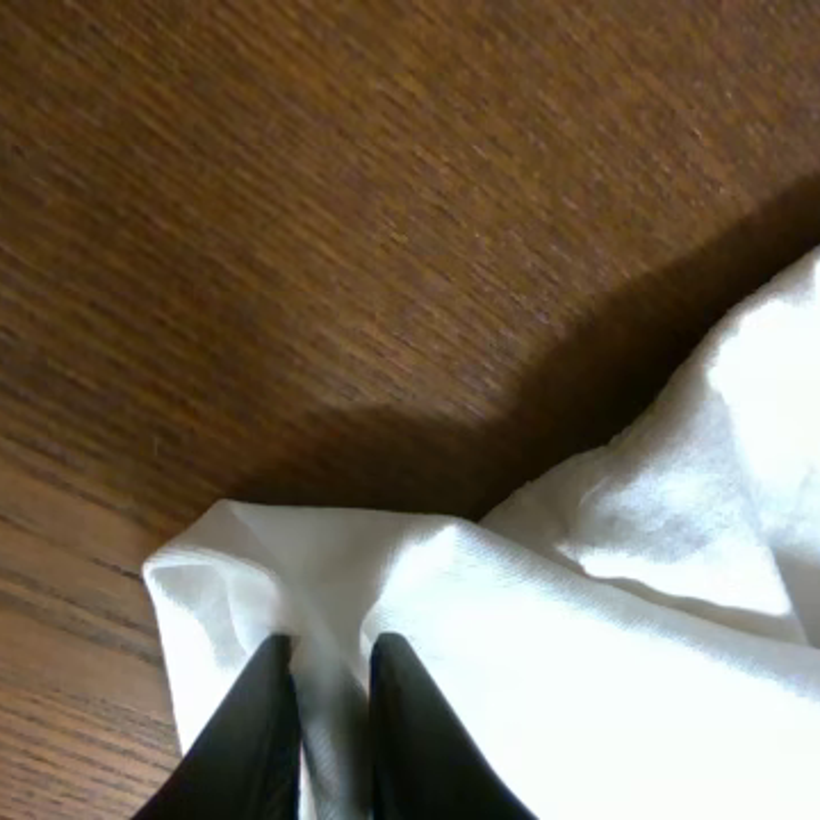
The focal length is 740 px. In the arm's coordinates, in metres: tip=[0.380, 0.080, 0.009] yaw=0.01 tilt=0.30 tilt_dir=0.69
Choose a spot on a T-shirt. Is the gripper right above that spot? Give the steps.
T-shirt: pixel (796, 525)
Going straight down, the gripper lands at: (318, 630)
Error right in the picture ≈ 0.088 m
Error up in the picture ≈ 0.004 m
Picture right, in the arm's axes = (cos(yaw), sin(yaw)) = (cos(0.01), sin(0.01)) = (1.000, 0.010)
Picture up, in the arm's axes = (-sin(yaw), cos(yaw)) = (-0.010, 1.000)
Move = error right × picture right + error up × picture up = 0.088 × (1.000, 0.010) + 0.004 × (-0.010, 1.000) = (0.088, 0.005) m
New position = tip + move = (0.380, 0.080) + (0.088, 0.005) = (0.468, 0.085) m
Distance to move = √(0.088² + 0.005²) = 0.088 m
Lined up (within 0.02 m)? 0.088 ≥ 0.02, so no
